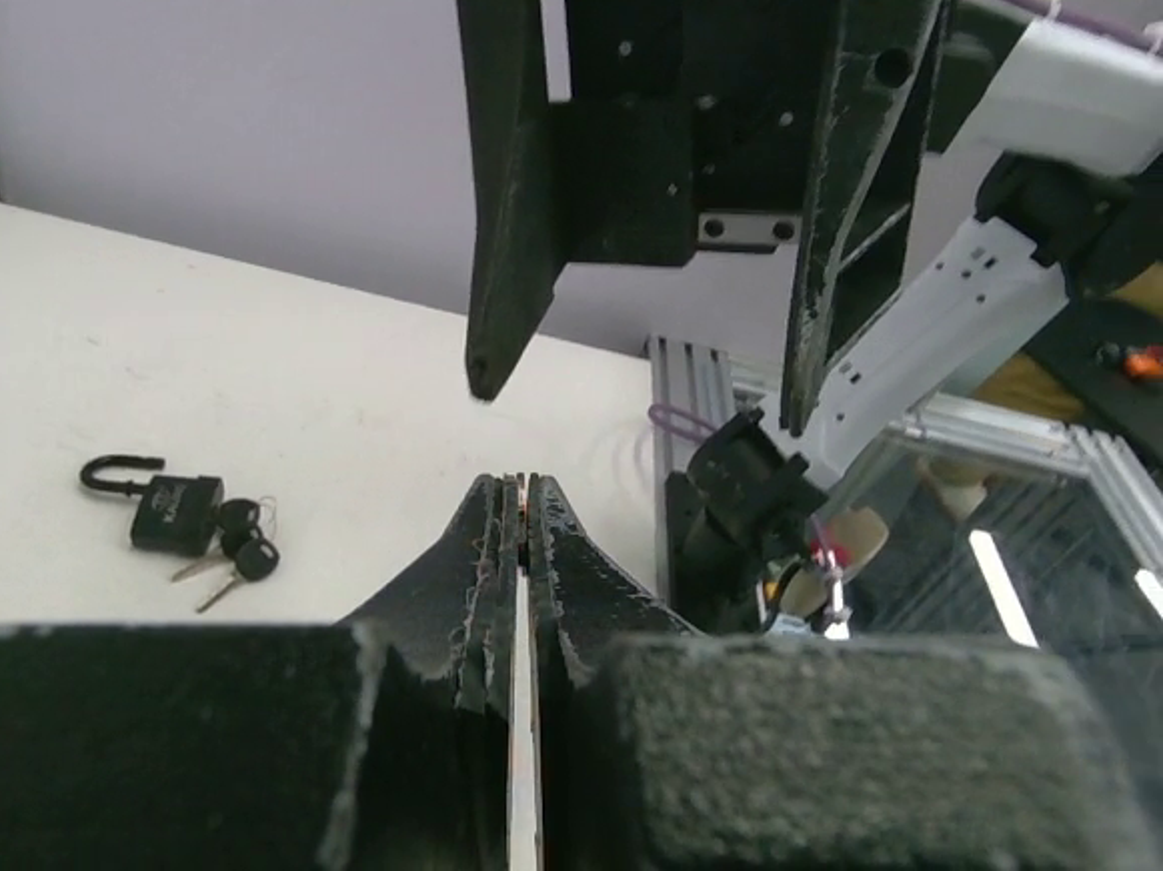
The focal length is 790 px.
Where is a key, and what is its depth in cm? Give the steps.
Position in the image: (257, 559)
Endpoints: (205, 611), (271, 544)
Apparent size = √((271 - 205)² + (611 - 544)²) = 94 px
Actual size ≈ 5.9 cm
Depth = focal length · actual size / apparent size = 790 · 5.9 / 94 = 49.6 cm
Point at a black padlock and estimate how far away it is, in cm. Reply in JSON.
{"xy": [173, 521], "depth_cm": 52.6}
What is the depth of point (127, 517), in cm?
54.7
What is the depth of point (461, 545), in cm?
10.3
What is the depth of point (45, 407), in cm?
60.4
